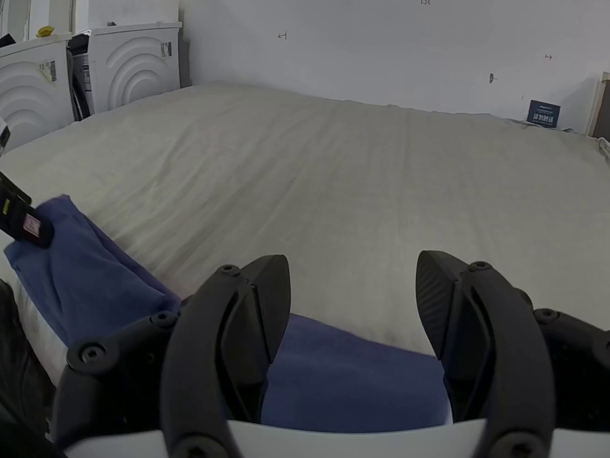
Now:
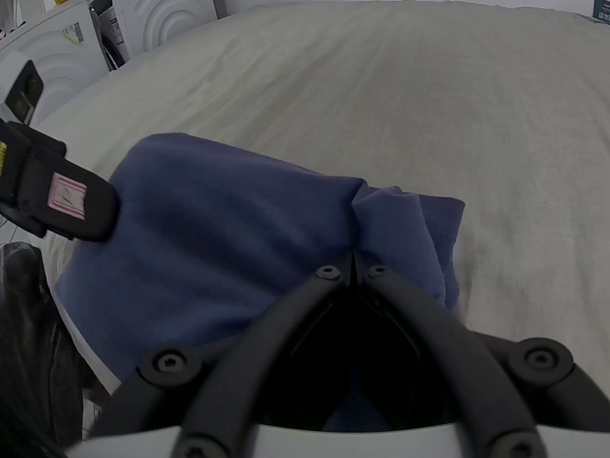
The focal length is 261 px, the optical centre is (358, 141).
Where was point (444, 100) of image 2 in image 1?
[327, 245]
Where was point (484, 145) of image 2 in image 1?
[342, 290]
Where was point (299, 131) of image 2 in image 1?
[217, 259]
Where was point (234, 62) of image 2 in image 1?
[180, 165]
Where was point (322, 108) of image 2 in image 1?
[236, 240]
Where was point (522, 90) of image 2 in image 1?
[399, 235]
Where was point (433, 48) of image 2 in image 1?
[342, 181]
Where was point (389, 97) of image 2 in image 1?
[287, 238]
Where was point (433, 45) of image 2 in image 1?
[343, 178]
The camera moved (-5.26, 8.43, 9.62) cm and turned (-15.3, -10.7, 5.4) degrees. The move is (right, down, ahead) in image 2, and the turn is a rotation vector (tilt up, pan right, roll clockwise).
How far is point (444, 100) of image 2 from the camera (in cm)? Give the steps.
Same point in image 1: (327, 245)
Lens distortion: too large to triangulate
Depth: about 24.1 cm
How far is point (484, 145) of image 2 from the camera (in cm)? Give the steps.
Same point in image 1: (342, 290)
Lens distortion: too large to triangulate
Depth: about 18.7 cm
